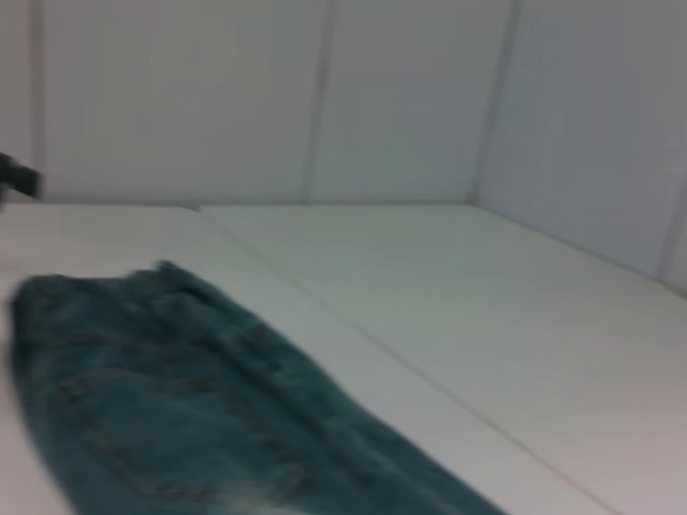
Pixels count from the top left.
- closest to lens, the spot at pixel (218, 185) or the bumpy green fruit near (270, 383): not in frame
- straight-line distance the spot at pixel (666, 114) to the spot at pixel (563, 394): 610 millimetres
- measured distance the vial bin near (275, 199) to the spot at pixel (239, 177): no vial bin in this image
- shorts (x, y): (155, 414)
